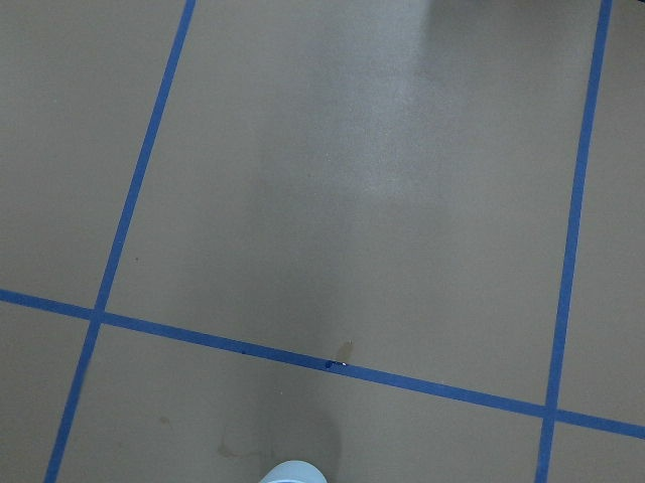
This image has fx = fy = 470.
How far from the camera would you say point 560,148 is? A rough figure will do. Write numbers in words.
forty-three centimetres
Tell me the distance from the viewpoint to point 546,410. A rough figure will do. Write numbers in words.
thirty-nine centimetres
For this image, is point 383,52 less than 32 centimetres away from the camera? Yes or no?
no
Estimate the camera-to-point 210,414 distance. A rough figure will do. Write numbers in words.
forty centimetres
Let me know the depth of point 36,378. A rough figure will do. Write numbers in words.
forty centimetres
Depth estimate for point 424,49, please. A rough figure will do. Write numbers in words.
forty-five centimetres
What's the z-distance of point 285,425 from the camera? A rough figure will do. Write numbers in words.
thirty-nine centimetres
